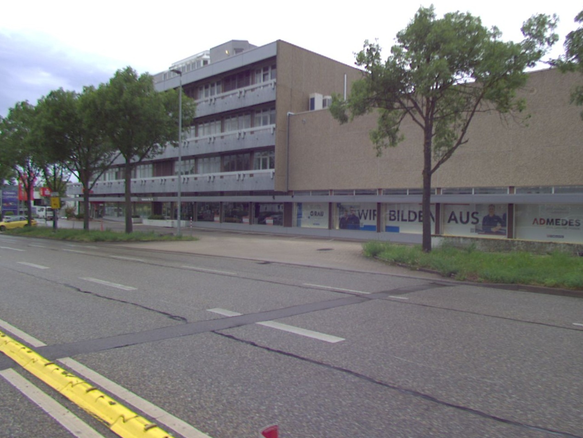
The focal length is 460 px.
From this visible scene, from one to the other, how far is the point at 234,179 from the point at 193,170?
12509 mm

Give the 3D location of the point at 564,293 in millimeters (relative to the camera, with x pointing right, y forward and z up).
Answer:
(5962, 9608, -1574)

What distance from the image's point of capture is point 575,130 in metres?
23.9

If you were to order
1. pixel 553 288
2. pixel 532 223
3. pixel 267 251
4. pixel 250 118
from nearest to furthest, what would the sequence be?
pixel 553 288
pixel 267 251
pixel 532 223
pixel 250 118

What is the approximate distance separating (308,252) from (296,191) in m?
20.3

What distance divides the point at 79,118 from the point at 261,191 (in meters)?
16.4

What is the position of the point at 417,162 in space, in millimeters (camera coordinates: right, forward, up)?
(8765, 31197, 3806)

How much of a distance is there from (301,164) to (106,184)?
124 feet

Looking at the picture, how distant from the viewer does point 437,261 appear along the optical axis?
1322 cm

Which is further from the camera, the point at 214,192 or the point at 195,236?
the point at 214,192

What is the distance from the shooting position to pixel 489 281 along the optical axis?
11078 millimetres

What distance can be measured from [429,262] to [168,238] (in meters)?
19.3

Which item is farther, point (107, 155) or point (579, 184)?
point (107, 155)

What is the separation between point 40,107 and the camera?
36060 mm

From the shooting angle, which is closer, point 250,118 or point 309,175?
point 309,175

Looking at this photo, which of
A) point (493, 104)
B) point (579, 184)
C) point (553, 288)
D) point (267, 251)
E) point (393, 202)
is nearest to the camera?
point (553, 288)

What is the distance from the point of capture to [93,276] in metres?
12.8

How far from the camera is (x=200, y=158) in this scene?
168ft

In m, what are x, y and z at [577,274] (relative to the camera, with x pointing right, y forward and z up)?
(6.85, 10.52, -1.30)

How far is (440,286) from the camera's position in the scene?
12500 mm

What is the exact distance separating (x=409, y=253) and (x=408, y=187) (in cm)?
1839

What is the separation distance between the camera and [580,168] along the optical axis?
77.9 feet

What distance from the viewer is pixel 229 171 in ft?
161
